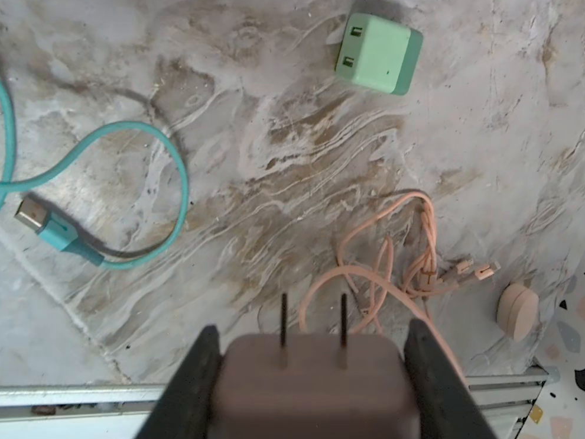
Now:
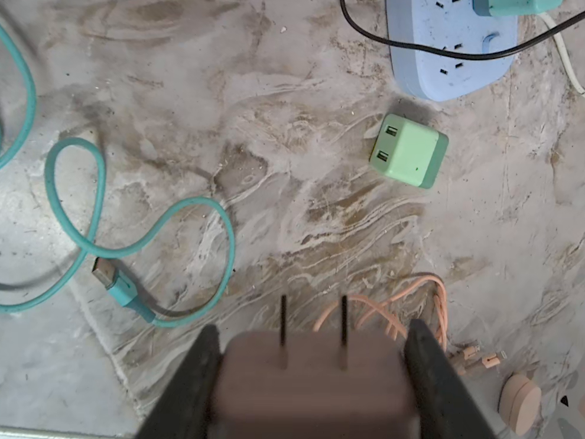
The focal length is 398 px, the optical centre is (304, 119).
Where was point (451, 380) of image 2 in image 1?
on the gripper
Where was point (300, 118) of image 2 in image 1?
[246, 24]
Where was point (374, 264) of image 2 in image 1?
[352, 184]
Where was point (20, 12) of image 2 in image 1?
out of view
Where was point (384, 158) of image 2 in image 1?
[350, 63]
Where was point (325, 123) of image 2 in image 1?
[278, 28]
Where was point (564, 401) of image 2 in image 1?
[562, 305]
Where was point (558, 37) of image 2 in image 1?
out of view
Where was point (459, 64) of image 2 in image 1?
out of view
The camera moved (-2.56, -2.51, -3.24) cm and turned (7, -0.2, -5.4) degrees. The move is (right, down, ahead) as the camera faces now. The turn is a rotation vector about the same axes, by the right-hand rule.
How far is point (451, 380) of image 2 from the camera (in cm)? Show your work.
Match in image 1: it moves with the camera, so can't triangulate
Depth ≈ 7.5 cm
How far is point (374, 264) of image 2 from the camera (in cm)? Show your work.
Match in image 1: (352, 184)
Lens distortion: small, but non-square pixels can throw off triangulation
Depth ≈ 32.1 cm
